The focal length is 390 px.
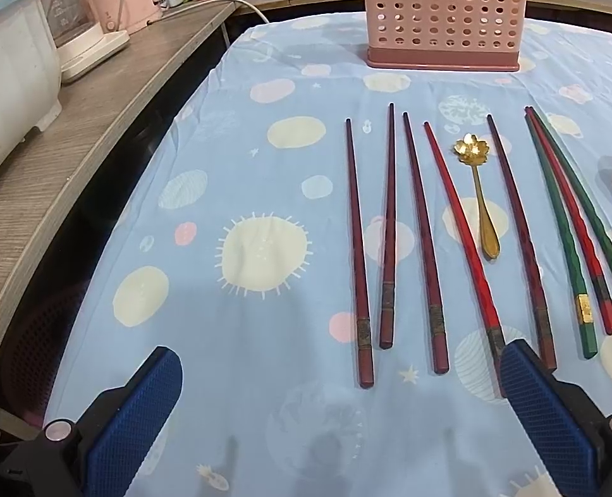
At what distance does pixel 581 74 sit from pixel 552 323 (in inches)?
14.28

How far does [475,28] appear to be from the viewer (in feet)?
1.130

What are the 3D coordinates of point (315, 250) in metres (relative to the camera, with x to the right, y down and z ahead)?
(0.006, 0.001, 0.253)

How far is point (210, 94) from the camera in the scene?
0.414 metres

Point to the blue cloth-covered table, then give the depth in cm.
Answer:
(274, 485), 16.5 cm

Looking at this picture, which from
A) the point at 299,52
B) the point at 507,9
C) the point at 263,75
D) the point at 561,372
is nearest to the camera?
the point at 561,372

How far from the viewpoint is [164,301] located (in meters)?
0.247

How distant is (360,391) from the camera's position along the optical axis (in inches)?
7.51

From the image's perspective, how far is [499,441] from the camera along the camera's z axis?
15.8 cm

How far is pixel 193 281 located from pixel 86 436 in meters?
0.188

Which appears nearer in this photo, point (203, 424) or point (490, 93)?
point (203, 424)

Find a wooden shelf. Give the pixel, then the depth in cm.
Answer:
[40,201], 27.9 cm

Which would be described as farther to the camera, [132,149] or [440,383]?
[132,149]

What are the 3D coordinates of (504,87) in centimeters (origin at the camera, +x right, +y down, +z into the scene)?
(20.4, -16.7, 34.1)

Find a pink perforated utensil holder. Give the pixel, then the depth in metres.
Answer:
(441,11), 0.337 metres

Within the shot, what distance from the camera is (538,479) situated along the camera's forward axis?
0.139 m

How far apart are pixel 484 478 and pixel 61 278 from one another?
61.4 centimetres

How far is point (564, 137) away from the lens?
11.11 inches

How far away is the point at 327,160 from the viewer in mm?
308

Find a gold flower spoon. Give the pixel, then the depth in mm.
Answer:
(479, 195), 259 mm

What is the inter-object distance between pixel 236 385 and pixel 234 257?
0.293 ft
